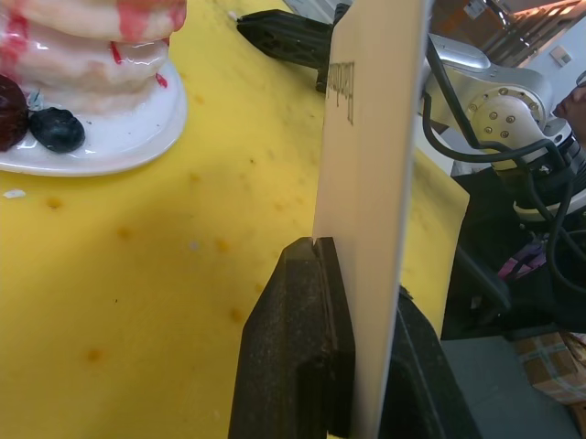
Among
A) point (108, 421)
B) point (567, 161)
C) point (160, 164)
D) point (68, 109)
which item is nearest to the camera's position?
point (108, 421)

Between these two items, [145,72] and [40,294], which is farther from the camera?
[145,72]

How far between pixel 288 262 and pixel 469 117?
10.54 inches

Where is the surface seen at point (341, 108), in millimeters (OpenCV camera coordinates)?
(12, -28, 90)

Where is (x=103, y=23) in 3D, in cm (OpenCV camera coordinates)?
(-5.2, -5.4, 9.8)

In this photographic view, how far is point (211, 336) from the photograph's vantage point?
11.6 cm

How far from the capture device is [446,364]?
60 millimetres

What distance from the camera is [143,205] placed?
0.129 meters

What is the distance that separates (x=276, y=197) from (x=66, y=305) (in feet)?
0.343

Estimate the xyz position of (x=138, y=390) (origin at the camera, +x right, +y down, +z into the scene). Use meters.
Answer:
(-0.041, 0.045, 0.095)

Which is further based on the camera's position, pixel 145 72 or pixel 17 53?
pixel 145 72

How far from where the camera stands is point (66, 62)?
0.102 metres

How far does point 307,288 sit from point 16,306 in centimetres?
7.5

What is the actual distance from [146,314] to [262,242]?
0.059m

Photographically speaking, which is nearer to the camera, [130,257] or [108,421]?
[108,421]

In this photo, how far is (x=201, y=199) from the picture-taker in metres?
0.147

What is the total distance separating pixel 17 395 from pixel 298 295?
0.225 ft

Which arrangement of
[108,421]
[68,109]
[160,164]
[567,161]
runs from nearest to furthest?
[108,421], [68,109], [160,164], [567,161]

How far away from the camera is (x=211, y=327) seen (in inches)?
4.61

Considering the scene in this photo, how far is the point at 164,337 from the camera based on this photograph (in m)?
0.107

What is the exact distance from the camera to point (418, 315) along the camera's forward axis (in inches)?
2.64

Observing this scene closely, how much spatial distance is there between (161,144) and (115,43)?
0.038 meters

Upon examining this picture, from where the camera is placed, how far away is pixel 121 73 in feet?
0.380
